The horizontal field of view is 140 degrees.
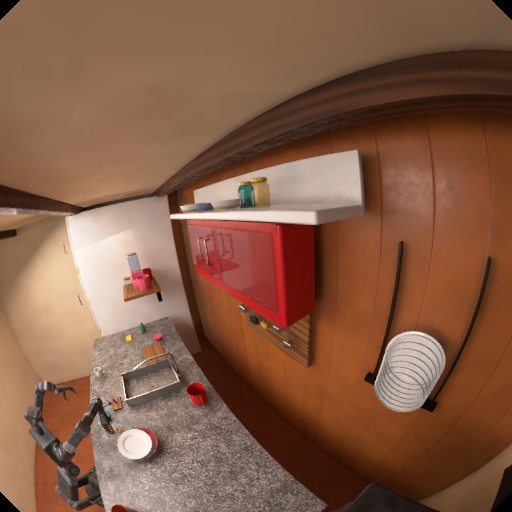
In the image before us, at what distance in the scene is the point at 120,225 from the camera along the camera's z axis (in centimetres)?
220.4

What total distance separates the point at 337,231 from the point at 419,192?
1.398ft

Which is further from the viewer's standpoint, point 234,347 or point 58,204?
point 234,347

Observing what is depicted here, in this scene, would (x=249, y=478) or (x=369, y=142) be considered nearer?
(x=369, y=142)

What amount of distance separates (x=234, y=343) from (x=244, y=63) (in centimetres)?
258.8

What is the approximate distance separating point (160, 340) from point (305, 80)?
2.546 meters

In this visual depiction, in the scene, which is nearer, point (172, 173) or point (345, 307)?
point (345, 307)

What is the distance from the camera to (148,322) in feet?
8.499

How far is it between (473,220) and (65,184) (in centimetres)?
191.2

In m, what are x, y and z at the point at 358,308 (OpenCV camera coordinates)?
(0.495, 0.254, 0.910)

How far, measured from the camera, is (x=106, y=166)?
81.6 cm

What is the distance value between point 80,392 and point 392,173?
426.8cm

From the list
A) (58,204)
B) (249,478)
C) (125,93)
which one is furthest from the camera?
(58,204)

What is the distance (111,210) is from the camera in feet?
6.897

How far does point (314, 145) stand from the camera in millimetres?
886

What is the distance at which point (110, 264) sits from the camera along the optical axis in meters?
2.195

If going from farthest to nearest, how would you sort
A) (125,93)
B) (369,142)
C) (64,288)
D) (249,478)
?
(64,288), (249,478), (369,142), (125,93)

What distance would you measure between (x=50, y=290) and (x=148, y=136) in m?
3.017

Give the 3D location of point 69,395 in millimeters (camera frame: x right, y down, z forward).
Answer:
(-2920, 2184, 1809)

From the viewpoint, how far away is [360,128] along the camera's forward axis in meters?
0.672

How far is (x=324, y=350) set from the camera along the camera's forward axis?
45.79 inches

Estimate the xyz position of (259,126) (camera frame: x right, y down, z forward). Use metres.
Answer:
(0.012, -0.442, 0.623)

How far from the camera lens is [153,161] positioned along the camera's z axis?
99.9cm
